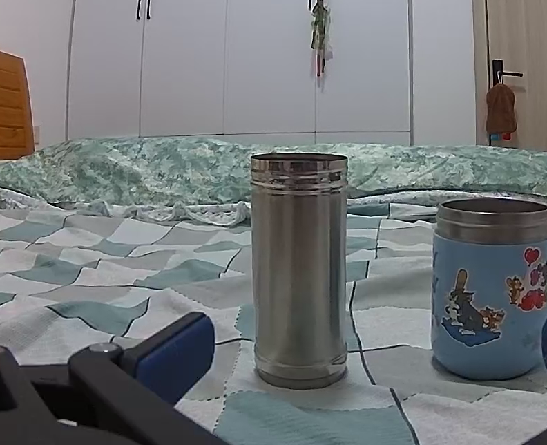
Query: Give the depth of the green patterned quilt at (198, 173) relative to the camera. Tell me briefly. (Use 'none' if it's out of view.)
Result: 129.4 cm or so.
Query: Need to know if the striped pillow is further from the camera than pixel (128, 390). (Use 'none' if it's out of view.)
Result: none
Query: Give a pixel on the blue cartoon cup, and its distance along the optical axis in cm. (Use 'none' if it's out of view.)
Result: (491, 289), 29.3 cm
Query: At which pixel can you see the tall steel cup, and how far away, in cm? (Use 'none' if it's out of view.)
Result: (301, 271), 31.2 cm
